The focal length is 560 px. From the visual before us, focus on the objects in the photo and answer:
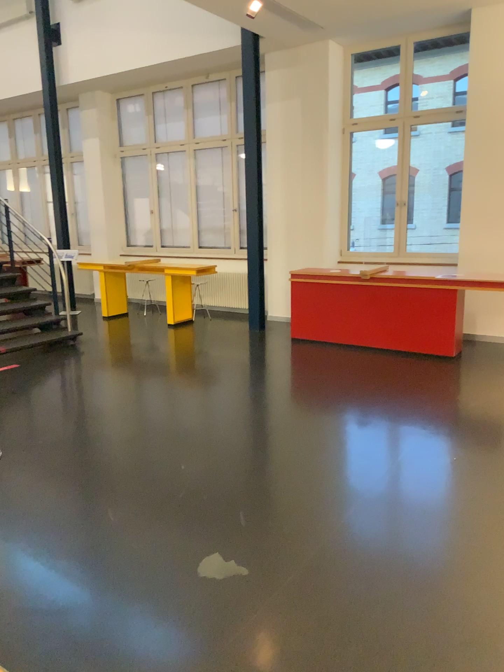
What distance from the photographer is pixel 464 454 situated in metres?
3.62

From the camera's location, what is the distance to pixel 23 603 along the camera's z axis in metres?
2.31

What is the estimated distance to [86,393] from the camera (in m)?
4.99

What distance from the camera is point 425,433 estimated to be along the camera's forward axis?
399 cm

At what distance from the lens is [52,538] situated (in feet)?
9.13

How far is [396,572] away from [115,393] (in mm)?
3178

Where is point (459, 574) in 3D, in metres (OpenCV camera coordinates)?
(0.91, 1.08, 2.44)

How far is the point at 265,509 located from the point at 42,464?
1.55 metres

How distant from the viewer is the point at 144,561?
2582mm

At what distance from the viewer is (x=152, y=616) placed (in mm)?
2227

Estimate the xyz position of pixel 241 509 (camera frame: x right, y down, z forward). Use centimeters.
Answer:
(-5, 98, 303)

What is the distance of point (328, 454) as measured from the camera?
12.1 feet

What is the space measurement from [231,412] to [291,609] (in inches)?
91.1

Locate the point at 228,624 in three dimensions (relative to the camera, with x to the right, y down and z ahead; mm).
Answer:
(-88, 1156, 2176)

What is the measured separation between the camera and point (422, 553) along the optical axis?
8.50 feet

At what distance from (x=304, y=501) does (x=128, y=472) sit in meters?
1.14

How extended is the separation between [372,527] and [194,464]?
1.25m
